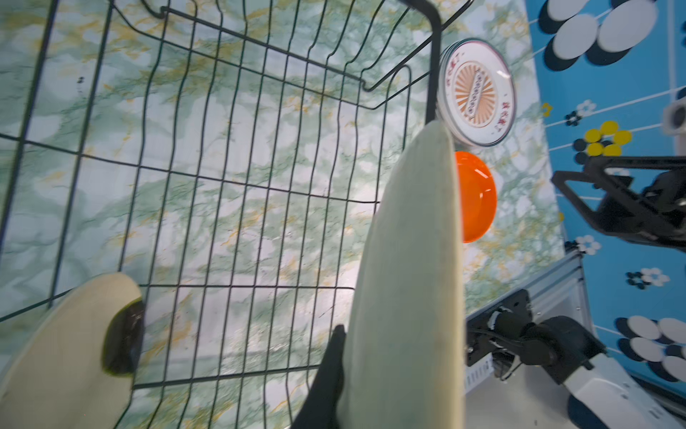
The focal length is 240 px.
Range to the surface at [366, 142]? 379 millimeters
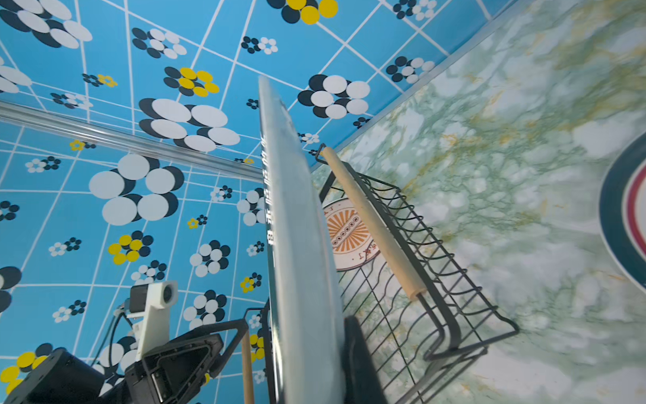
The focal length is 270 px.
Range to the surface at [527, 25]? 366 millimeters
